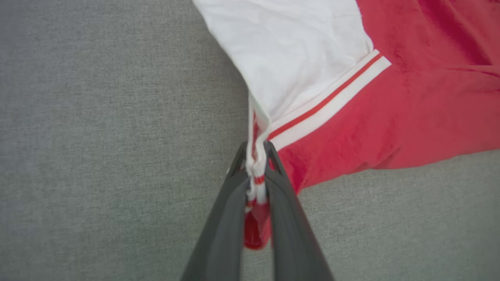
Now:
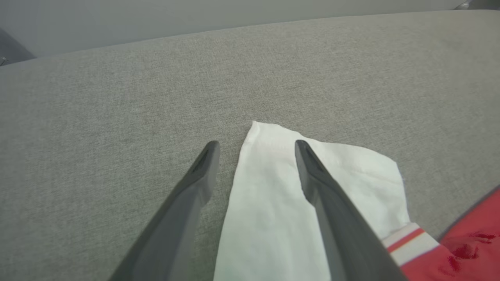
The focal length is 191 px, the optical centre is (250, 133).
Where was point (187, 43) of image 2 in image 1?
out of view
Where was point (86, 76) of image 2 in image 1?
out of view
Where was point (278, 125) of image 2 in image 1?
out of view
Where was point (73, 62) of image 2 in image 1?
out of view
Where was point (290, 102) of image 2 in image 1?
out of view
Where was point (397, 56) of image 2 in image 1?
out of view
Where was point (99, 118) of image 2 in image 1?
out of view
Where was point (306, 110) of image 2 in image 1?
out of view
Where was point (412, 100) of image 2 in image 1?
out of view
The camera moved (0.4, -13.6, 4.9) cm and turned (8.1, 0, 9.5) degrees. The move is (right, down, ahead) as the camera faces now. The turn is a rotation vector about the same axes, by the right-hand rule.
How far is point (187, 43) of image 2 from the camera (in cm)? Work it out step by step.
Same point in image 1: out of view, so can't triangulate
Depth by eye ≈ 18.7 cm
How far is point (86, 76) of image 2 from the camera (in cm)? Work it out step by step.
Same point in image 1: out of view, so can't triangulate
Depth by eye ≈ 15.9 cm
